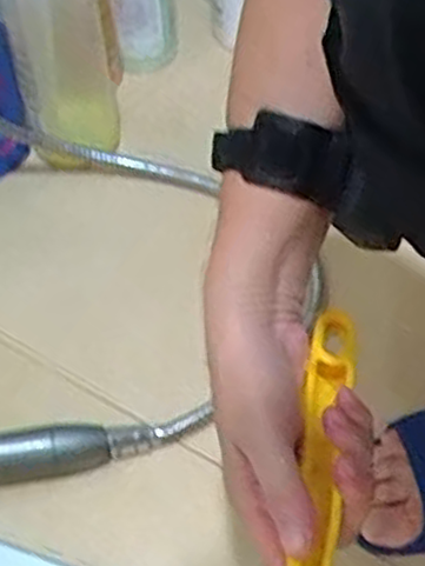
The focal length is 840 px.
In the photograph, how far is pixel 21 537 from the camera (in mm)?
590

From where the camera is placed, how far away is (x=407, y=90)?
282mm

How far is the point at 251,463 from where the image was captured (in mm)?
390

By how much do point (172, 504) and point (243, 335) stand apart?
9.97 inches

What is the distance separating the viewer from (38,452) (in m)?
0.609

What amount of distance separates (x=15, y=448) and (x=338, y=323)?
10.76 inches

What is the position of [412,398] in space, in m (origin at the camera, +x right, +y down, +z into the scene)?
(0.172, 0.099, 0.703)

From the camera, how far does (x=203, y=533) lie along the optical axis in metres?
0.604

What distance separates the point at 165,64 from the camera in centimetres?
95.6

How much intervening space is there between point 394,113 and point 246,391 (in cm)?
15.7

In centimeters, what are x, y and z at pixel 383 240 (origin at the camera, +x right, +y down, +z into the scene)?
(8.6, -2.0, 42.3)

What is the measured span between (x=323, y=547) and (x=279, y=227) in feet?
0.535

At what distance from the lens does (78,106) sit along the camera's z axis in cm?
85.3

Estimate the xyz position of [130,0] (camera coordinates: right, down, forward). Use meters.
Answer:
(-0.079, -0.272, 0.888)

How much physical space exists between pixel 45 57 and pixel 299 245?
44.5cm

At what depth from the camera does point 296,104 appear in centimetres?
43.3

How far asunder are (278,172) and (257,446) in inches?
5.53

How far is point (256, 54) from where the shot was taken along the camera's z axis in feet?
1.460
